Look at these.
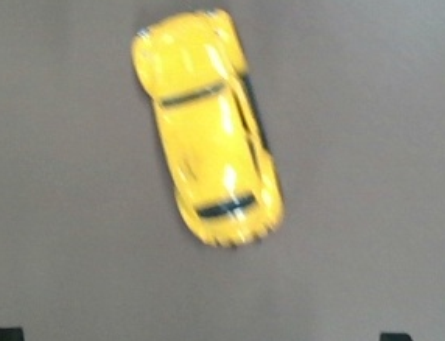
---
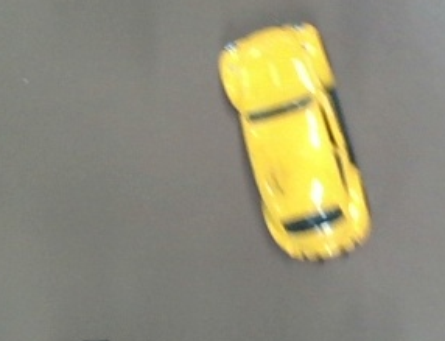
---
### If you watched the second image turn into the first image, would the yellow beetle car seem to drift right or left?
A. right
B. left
B

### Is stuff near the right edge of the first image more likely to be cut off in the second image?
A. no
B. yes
B

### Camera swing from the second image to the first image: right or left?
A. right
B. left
A

